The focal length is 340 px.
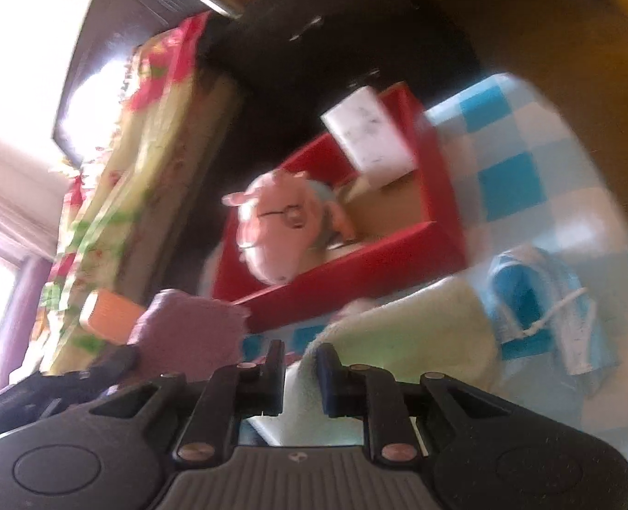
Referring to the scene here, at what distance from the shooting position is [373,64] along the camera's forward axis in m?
0.72

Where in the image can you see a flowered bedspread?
[119, 180]

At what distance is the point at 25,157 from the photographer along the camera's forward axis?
6.330 feet

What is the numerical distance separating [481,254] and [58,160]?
8.480ft

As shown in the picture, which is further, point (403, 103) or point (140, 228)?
point (140, 228)

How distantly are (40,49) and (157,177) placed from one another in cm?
144.5

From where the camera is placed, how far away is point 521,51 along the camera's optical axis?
636 mm

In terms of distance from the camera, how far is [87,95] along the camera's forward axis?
1.28 m

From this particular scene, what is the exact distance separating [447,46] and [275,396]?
79.7 cm

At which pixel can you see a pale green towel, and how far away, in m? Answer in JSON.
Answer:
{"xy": [415, 341], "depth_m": 0.131}

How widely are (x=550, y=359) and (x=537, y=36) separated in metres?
0.88

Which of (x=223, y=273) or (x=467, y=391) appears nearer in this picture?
(x=467, y=391)

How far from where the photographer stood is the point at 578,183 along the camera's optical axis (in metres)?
0.20

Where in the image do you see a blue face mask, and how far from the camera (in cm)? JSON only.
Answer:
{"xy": [544, 314], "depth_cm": 17.5}

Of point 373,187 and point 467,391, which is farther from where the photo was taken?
point 373,187

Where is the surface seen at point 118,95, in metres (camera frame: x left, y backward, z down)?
(0.759, -1.098, -0.640)

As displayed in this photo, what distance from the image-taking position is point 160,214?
24.77 inches

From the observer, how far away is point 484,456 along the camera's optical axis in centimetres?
5.0

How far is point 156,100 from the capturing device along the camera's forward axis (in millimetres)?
794

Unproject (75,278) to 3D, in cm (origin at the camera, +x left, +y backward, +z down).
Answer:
(44.9, -53.7, 3.9)
